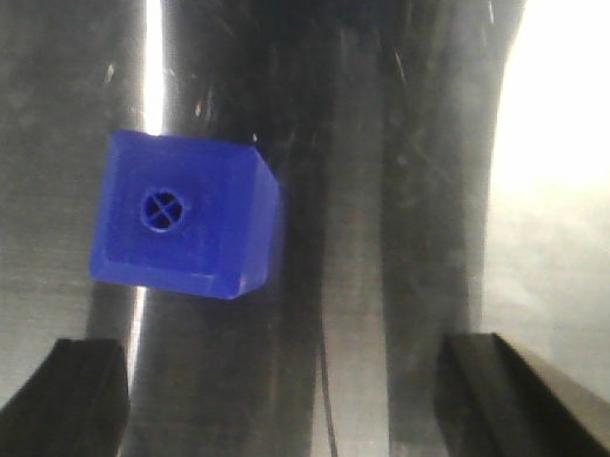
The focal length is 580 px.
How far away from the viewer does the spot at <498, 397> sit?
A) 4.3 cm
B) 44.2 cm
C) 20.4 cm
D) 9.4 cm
D
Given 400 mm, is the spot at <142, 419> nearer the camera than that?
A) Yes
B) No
A
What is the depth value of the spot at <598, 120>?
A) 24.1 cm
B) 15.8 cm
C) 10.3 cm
A
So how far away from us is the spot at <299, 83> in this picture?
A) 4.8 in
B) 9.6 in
B
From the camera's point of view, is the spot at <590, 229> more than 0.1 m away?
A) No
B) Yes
B
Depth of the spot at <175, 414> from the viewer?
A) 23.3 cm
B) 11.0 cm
A
